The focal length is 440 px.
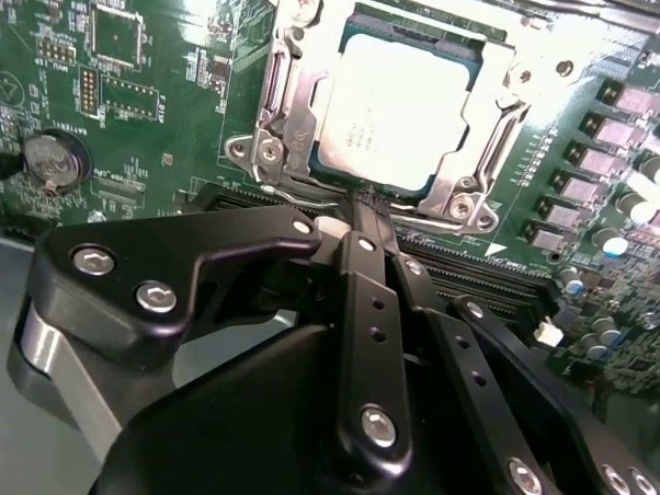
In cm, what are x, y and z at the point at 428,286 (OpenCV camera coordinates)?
(2.7, 1.1, 11.9)

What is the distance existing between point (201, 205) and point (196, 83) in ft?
0.134

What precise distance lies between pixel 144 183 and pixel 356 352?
4.92 inches

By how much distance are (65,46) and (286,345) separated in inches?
5.19

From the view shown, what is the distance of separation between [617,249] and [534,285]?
31mm

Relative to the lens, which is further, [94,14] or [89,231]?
[94,14]

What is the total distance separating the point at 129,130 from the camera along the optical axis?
0.156 metres

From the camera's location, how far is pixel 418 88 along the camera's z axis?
132 millimetres

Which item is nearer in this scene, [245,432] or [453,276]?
[245,432]

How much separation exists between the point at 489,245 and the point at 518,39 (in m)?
0.073

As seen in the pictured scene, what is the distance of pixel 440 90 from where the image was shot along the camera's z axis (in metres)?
0.132

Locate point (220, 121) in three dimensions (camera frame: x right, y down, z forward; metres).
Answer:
(-0.038, -0.044, 0.151)

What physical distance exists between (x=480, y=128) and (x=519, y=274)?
0.209 feet

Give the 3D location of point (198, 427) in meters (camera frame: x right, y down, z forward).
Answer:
(-0.018, 0.025, 0.061)

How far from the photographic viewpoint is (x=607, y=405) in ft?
0.625

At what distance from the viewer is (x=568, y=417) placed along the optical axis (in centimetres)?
9.1

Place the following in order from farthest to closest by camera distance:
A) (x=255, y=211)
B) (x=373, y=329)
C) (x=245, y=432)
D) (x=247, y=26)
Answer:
(x=247, y=26) → (x=255, y=211) → (x=373, y=329) → (x=245, y=432)

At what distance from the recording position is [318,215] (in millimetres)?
163

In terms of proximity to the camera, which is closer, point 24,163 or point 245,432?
point 245,432

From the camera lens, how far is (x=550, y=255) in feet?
0.544

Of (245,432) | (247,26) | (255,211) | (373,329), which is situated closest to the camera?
(245,432)

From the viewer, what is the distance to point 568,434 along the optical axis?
0.290 feet

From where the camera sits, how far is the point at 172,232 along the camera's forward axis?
0.090 m
